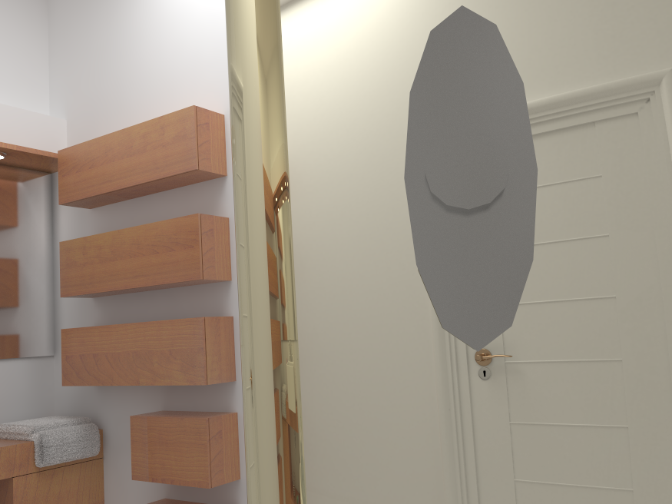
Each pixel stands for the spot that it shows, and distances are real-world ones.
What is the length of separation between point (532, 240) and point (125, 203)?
2.96 metres

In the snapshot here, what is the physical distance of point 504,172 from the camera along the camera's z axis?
0.21m

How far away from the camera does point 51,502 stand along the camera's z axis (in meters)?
2.75

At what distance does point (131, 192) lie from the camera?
284 cm

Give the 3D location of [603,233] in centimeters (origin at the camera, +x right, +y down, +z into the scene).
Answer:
(8, -1, 21)

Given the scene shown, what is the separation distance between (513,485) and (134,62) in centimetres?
311

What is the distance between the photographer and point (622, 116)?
21cm

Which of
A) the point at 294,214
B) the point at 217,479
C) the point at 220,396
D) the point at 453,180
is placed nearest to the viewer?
the point at 453,180

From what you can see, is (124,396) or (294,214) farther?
(124,396)

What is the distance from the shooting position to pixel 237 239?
0.72 ft

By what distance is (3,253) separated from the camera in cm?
307

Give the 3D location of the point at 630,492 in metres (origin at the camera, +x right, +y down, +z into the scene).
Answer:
(0.09, 0.07, 0.20)

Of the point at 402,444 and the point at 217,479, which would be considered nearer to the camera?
the point at 402,444

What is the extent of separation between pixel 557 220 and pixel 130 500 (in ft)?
9.85

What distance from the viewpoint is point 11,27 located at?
10.7 feet

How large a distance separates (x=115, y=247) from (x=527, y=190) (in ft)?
8.93

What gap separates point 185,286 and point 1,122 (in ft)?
3.79

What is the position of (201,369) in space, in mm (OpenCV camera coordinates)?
(-484, 425, 2443)

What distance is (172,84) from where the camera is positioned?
2.87 metres

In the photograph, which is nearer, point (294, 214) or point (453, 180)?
point (453, 180)

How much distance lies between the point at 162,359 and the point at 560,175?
2496mm

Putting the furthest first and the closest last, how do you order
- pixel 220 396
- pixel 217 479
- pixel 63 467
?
1. pixel 63 467
2. pixel 220 396
3. pixel 217 479

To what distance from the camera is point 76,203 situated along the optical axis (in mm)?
3004
